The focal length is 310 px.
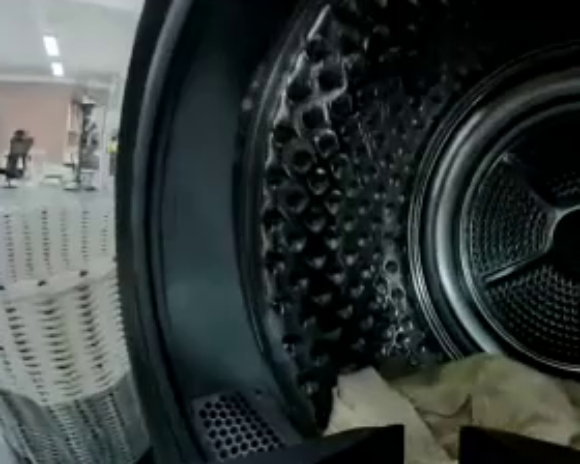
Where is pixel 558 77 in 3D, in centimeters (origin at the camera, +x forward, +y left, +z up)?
(30.1, -33.0, 23.1)

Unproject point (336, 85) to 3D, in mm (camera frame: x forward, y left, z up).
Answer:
(325, -40, 153)

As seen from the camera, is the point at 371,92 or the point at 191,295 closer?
the point at 191,295

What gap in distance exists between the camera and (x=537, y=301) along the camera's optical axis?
35.1 centimetres

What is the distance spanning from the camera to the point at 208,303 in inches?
9.17

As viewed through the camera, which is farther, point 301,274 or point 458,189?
point 458,189

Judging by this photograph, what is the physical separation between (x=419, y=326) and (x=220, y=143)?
1.292 ft

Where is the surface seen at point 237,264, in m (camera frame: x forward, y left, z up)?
(0.255, 0.041, -0.024)

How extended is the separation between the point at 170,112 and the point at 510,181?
0.436 m

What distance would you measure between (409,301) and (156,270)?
0.378 metres

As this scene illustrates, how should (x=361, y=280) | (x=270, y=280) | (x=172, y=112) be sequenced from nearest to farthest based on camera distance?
(x=172, y=112) < (x=270, y=280) < (x=361, y=280)

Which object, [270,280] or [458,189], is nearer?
[270,280]

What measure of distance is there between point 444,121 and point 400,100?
3.89 inches

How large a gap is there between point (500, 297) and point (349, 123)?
34.0cm

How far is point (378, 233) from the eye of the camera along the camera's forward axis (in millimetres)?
449

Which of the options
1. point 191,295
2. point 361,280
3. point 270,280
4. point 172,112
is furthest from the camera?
point 361,280

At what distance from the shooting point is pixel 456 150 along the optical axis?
43.6cm

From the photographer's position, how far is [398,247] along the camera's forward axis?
1.559 feet

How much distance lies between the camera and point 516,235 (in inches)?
14.95

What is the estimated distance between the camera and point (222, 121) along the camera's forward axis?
212 millimetres

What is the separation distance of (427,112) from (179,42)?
35.8 centimetres

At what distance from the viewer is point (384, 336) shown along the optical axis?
419 mm

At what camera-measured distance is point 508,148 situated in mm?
391
